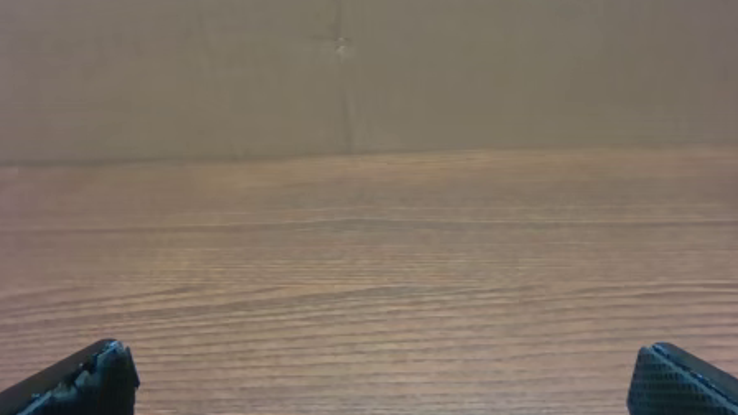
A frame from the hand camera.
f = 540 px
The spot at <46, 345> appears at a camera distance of 39.5 centimeters.
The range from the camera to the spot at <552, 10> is 53.2 centimeters.
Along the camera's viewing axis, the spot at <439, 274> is 42.4 centimeters out.
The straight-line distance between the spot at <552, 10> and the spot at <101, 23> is 49.7 centimeters.
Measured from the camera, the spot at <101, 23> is 59.9 centimeters away.
